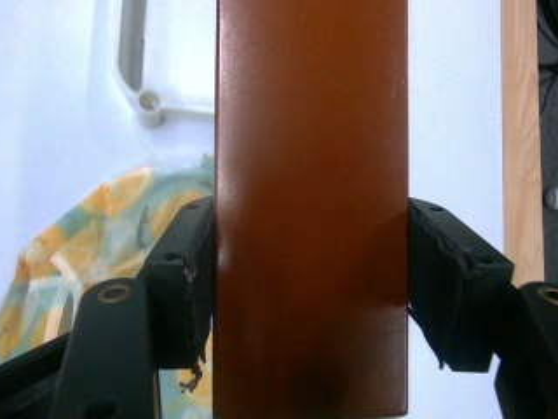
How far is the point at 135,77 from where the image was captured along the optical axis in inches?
10.39

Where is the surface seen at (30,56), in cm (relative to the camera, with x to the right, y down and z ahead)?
(-16.5, -10.1, 24.6)

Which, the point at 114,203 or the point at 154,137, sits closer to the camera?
the point at 114,203

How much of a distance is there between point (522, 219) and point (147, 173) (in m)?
0.39

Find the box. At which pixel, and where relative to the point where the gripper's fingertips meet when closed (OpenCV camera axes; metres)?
(313, 210), offset (0.001, -0.006, -0.023)

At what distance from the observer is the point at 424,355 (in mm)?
340

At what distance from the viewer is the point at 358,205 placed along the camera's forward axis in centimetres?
9.0

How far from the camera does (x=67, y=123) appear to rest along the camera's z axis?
0.824 feet

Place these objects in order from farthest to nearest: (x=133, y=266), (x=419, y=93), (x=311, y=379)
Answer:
(x=419, y=93)
(x=133, y=266)
(x=311, y=379)

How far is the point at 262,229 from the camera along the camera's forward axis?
3.50 inches

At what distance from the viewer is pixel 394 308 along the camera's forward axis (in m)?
0.09

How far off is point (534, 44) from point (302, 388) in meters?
0.50

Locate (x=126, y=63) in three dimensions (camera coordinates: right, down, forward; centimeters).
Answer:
(-10.3, -9.9, 25.3)

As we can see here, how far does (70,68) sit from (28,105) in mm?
37

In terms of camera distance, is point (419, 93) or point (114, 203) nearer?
point (114, 203)

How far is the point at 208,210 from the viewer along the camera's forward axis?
9.1 centimetres

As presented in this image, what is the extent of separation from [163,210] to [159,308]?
17.1 cm

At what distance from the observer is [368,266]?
90 mm
